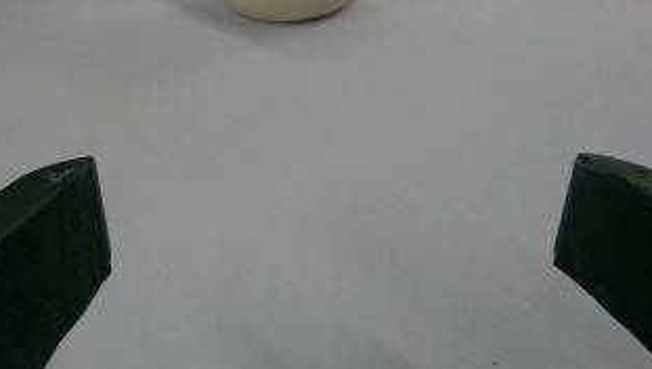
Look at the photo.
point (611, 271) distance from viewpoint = 8.2 centimeters
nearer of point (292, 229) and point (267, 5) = point (292, 229)
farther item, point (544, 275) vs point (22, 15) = point (22, 15)
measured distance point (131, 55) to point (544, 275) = 27.1 centimeters
